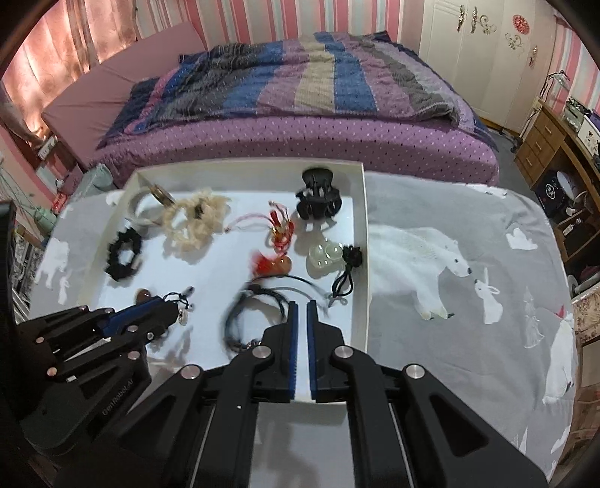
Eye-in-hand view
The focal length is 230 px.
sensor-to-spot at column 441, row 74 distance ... 135.0 cm
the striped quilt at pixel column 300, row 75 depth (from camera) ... 92.1 cm
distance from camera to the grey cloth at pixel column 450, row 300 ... 19.4 cm
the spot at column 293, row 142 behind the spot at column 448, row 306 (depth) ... 60.5 cm
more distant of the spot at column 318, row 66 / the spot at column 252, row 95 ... the spot at column 318, row 66
